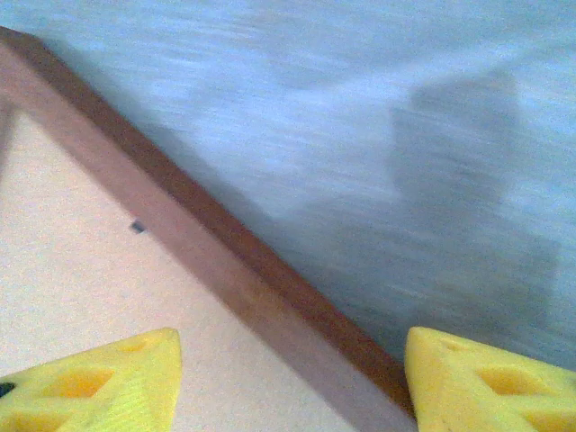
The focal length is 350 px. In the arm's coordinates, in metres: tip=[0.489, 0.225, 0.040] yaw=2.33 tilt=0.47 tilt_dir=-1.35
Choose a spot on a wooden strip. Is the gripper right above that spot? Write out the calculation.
Wooden strip: at (343, 364)
Going straight down, the gripper lands at: (293, 345)
Gap right in the image ≈ 0.015 m
Gap up in the image ≈ 0.001 m
Image right, in the arm's axes = (cos(yaw), sin(yaw)) = (cos(2.33), sin(2.33)) = (-0.688, 0.725)
Image up, in the arm's axes = (-sin(yaw), cos(yaw)) = (-0.725, -0.688)
Move = gap right * image right + gap up * image up = 0.015 * (-0.688, 0.725) + 0.001 * (-0.725, -0.688) = (-0.011, 0.010) m
Goal = tip + move = (0.489, 0.225) + (-0.011, 0.010) = (0.478, 0.235) m
Length of the move = sqrt((-0.011)^2 + 0.010^2) = 0.015 m
Lined up (within 0.02 m)? 0.015 < 0.02, so yes
